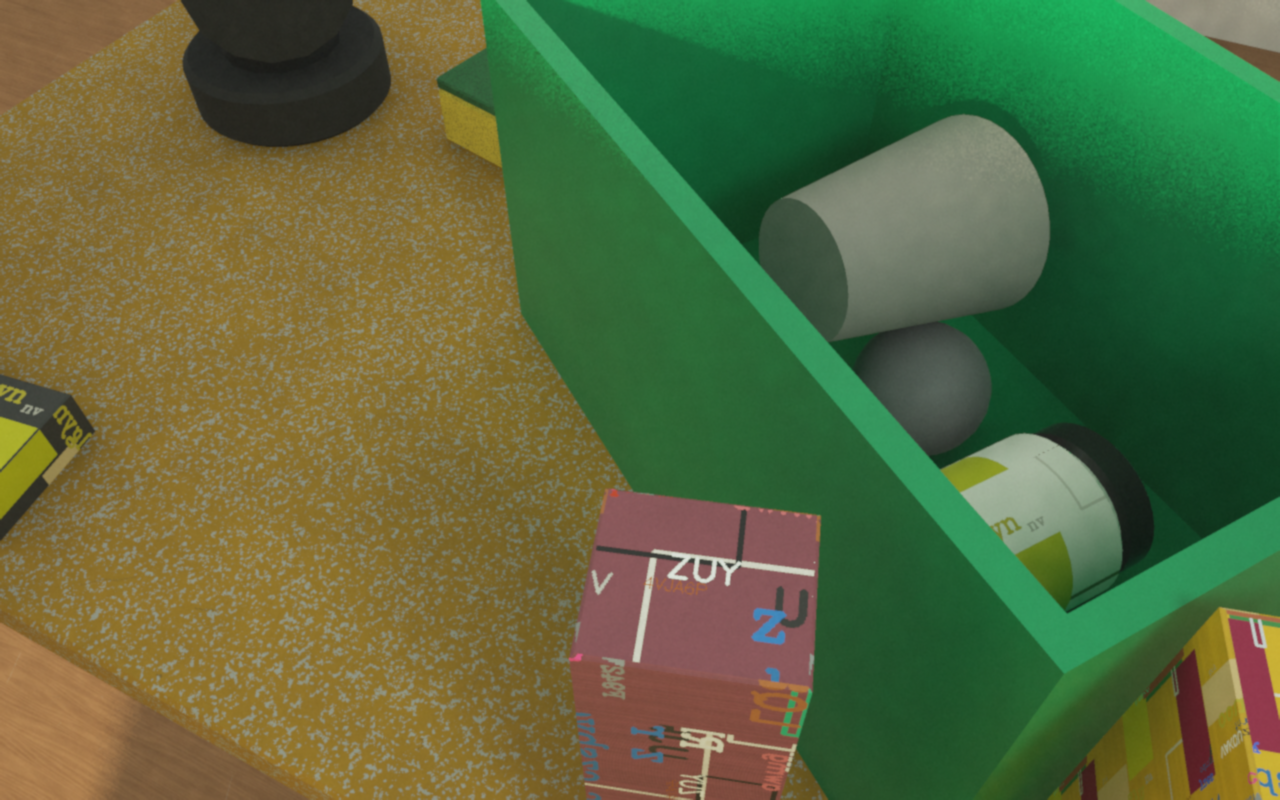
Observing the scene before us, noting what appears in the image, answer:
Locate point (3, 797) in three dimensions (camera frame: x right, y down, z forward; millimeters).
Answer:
(-792, 495, 1265)

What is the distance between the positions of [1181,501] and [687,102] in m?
0.263

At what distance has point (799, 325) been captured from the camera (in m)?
0.254

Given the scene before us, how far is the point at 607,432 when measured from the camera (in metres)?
0.431

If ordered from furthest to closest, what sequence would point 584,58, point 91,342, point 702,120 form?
point 91,342 > point 702,120 > point 584,58

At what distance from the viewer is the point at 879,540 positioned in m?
0.243

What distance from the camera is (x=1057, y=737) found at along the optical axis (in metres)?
0.244

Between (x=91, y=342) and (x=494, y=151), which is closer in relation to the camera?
(x=91, y=342)

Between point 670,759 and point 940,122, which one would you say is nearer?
point 670,759

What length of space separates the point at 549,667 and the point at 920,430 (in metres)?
0.170

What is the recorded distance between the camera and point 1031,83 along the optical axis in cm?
40.2

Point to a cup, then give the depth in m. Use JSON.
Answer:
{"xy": [912, 232], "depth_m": 0.366}

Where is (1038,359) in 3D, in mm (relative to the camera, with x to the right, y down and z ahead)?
(179, -18, 458)

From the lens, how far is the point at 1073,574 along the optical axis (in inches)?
13.52

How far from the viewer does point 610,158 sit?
311 millimetres

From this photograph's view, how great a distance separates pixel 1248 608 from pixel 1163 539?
6.86 inches

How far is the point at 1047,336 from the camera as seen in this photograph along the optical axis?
0.447 m

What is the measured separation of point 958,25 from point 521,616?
0.302 metres
